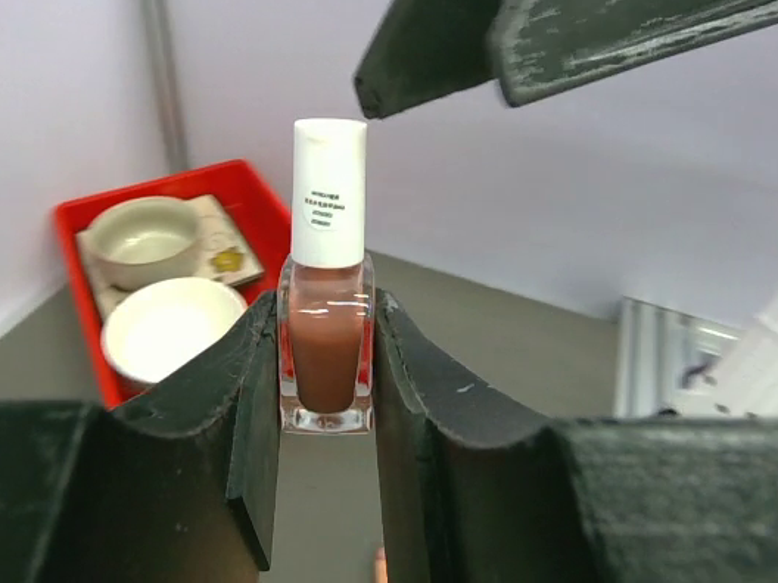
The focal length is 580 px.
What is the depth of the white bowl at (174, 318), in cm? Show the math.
Actual size ≈ 15.3 cm
Edge pixels: (109, 364), (222, 284)
Size in pixels = √((222 - 109)² + (364 - 284)²) = 138 px
Depth = focal length × actual size / size in pixels = 580 × 15.3 / 138 = 64.3 cm
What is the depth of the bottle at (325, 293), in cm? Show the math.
Actual size ≈ 6.9 cm
Edge pixels: (325, 119), (325, 432)
Size in pixels = 432 - 119 = 313 px
Depth = focal length × actual size / size in pixels = 580 × 6.9 / 313 = 12.8 cm
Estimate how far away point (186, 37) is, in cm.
85.8
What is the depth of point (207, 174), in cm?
88.7
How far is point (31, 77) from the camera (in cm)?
70.7
